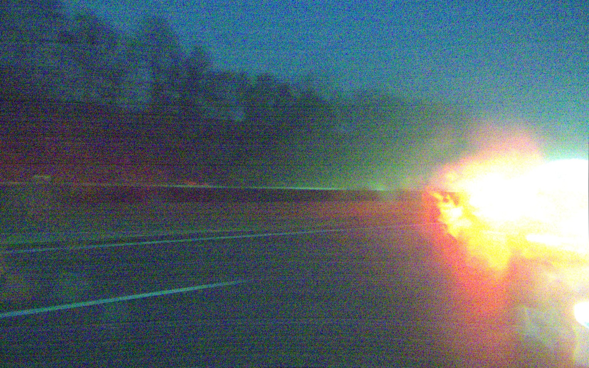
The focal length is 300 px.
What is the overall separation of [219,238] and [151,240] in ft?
5.61

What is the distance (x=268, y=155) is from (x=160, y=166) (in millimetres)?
18234

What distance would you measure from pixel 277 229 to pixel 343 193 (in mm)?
4189

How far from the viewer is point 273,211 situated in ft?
35.7

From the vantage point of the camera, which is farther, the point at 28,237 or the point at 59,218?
the point at 59,218

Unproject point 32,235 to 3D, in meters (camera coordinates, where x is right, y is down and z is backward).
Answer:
(-6.58, 1.16, -7.50)

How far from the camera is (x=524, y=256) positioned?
5.36m

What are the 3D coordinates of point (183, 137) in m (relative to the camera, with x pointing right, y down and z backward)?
(-14.77, -6.14, -39.40)

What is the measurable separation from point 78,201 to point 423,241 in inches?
369

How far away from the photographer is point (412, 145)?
241 feet

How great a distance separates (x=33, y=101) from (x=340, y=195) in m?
47.6

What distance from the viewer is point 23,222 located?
24.6ft

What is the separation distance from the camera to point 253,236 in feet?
29.1

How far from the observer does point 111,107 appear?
145ft

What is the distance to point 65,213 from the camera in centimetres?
797

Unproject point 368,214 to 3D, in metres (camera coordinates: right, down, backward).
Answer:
(3.12, 1.17, -13.04)

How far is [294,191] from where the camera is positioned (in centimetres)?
1152

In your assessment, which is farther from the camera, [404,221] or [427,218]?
[427,218]

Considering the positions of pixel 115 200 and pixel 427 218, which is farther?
pixel 427 218

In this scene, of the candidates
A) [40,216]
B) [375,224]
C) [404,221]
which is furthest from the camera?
[404,221]

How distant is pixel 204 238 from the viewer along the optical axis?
8323mm

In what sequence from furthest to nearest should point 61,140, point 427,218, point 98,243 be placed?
point 61,140 → point 427,218 → point 98,243

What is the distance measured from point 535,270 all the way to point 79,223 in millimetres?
10520
